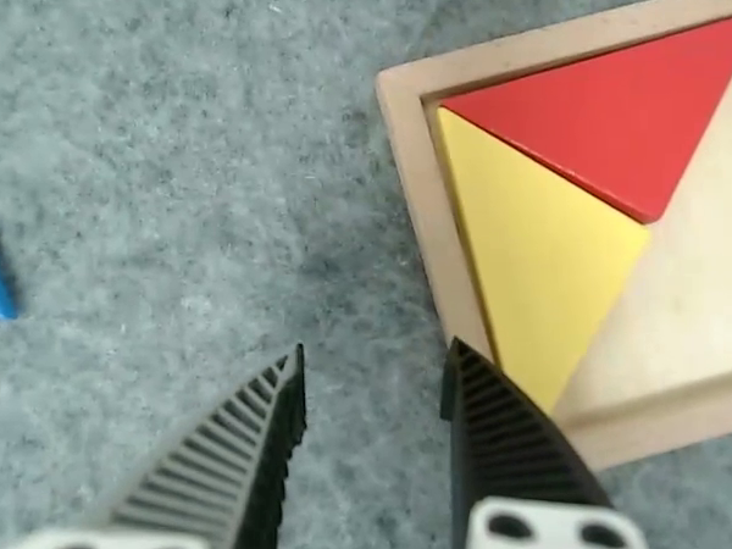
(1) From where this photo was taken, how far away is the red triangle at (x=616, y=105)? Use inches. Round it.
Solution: Looks like 6in.
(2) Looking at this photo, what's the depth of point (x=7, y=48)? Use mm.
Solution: Approximately 154mm.
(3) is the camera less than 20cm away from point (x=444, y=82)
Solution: Yep
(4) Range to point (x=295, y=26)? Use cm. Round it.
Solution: Roughly 15cm.
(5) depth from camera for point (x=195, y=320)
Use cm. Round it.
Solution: Its depth is about 15cm.
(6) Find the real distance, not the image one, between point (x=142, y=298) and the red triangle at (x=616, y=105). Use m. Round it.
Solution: The distance is about 0.14m.
